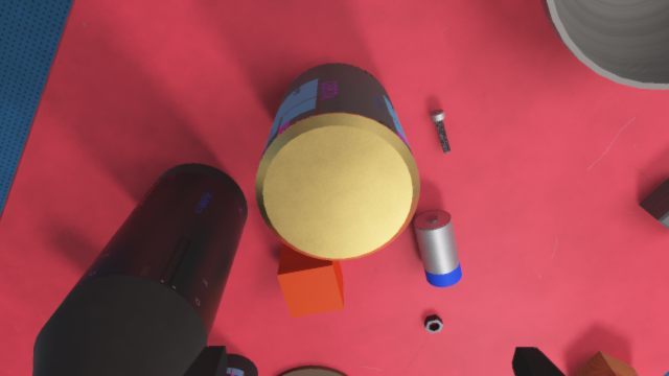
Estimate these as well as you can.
<question>Is the can at x=337, y=166 more remote from the camera than the battery at x=438, y=248?</question>
<answer>No</answer>
<question>Ranking the cube at x=309, y=283 and the bottle at x=151, y=283 by distance from the camera, which comes out farther?</question>
<answer>The cube</answer>
<question>How big is the depth gap between the nut at x=433, y=327 and the spot at x=151, y=334 in m? Roughly is fine.</question>
<answer>0.19 m</answer>
<question>I'd like to know the distance between the can at x=337, y=166 and the cube at x=309, y=283. Report lengths in m. Roughly is fine.</question>
<answer>0.14 m</answer>
<question>Depth reading at the spot at x=628, y=208 in m? Roughly is fine.</question>
<answer>0.34 m</answer>
<question>Depth to the spot at x=443, y=144, please. Report lengths in m. Roughly is fine.</question>
<answer>0.31 m</answer>
